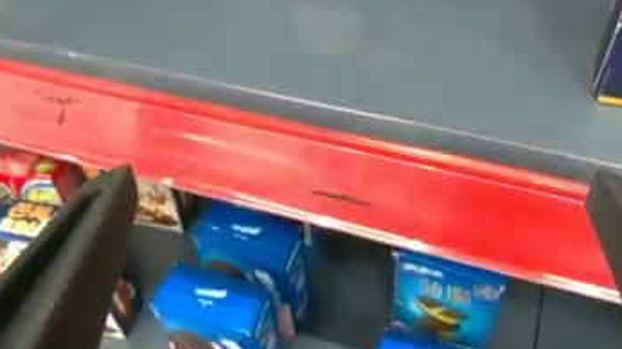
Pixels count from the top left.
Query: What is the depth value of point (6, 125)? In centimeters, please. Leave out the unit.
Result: 27.8
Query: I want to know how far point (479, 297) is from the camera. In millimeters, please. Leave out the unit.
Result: 498
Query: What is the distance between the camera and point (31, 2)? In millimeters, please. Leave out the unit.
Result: 290
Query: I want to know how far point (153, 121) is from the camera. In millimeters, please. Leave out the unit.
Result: 248
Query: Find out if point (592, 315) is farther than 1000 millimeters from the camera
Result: No.
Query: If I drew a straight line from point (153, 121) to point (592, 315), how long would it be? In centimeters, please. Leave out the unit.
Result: 50.5
